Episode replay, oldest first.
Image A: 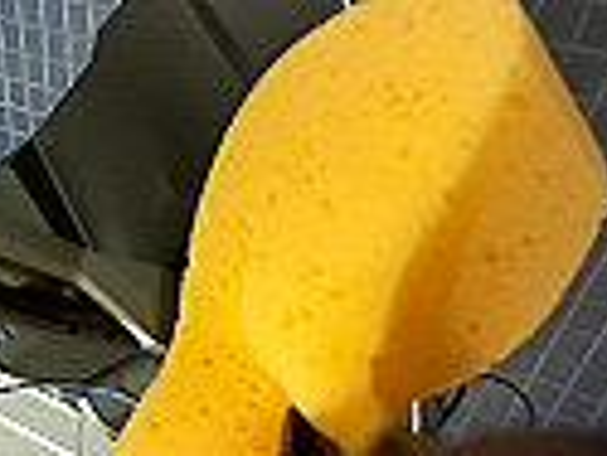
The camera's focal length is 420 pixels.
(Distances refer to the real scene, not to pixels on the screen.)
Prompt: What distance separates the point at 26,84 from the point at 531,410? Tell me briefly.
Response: Close to 1.069 m.

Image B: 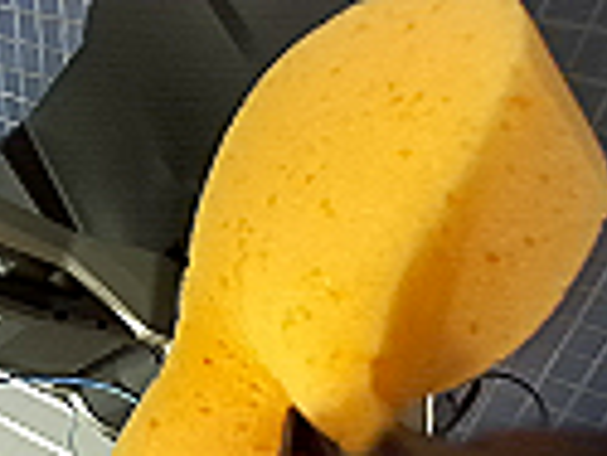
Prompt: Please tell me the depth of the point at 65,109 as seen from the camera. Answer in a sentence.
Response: The point at 65,109 sits about 0.467 m away.

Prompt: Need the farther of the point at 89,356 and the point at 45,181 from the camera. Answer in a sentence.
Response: I think the point at 45,181.

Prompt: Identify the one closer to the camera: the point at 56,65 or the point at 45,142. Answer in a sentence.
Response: That would be the point at 45,142.

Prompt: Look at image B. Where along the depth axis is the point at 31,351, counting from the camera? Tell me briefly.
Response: 0.382 m from the camera.

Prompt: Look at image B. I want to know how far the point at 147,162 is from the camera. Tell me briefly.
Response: Roughly 0.409 m.

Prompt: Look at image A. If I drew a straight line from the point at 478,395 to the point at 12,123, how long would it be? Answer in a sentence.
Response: I get 1.025 m.

